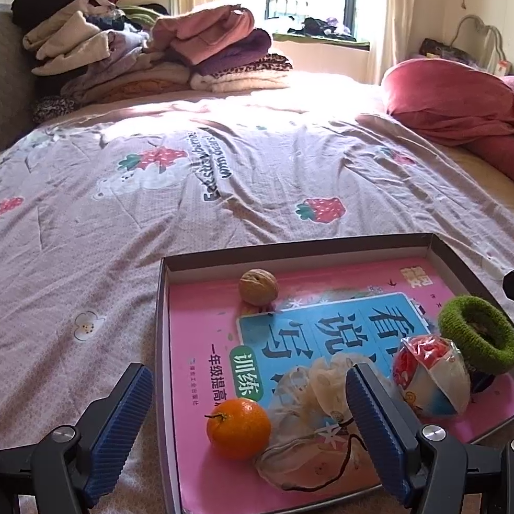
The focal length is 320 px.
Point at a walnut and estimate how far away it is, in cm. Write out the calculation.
Location: (258, 286)
Endpoints: (238, 287), (277, 287)
Size in the image = 277 - 238 = 39 px
Real size ≈ 3.4 cm
Depth = focal length * real size / size in the image = 320 * 3.4 / 39 = 27.9 cm
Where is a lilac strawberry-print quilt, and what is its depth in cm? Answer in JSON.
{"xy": [32, 307], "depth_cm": 26.8}
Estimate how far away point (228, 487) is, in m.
0.169
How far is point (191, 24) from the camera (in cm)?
83.4
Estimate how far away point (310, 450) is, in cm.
16.1
